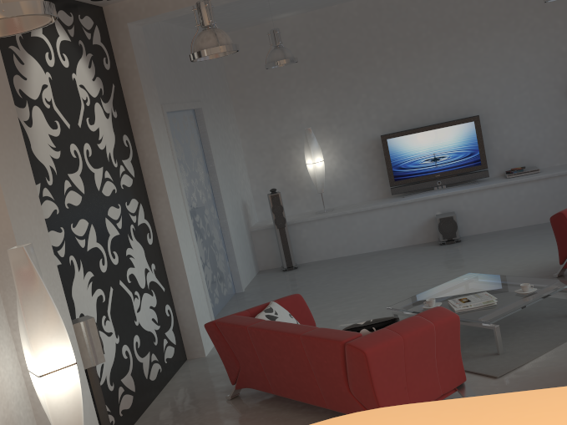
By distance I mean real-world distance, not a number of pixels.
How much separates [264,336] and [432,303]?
183cm

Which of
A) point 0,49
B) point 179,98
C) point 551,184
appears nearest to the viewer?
point 0,49

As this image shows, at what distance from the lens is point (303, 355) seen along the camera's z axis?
4976mm

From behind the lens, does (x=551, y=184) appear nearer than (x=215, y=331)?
No

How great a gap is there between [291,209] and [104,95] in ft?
16.9

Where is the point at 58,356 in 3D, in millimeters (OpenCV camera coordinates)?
(-1273, 814, 4106)

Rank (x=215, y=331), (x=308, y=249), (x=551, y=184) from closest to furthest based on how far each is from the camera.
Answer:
(x=215, y=331), (x=551, y=184), (x=308, y=249)

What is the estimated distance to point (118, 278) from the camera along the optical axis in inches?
241

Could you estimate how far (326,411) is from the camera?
5423 millimetres

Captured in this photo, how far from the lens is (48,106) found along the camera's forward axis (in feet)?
18.0

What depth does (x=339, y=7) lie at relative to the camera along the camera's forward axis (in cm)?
1072

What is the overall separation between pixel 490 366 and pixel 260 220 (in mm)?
6185

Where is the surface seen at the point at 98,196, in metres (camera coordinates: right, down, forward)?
(-1.53, -0.13, 6.05)

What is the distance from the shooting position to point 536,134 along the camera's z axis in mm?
10578

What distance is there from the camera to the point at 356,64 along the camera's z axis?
10.8 m

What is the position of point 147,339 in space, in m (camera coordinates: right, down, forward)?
(-1.21, 1.13, 6.48)

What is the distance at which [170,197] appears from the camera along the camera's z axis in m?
7.16

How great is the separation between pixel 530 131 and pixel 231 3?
471 centimetres

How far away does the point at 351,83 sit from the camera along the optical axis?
1087 centimetres

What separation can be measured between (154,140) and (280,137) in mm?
4337

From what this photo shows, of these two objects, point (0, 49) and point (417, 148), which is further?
point (417, 148)

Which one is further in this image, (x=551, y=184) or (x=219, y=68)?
(x=219, y=68)

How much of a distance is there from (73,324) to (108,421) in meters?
0.75
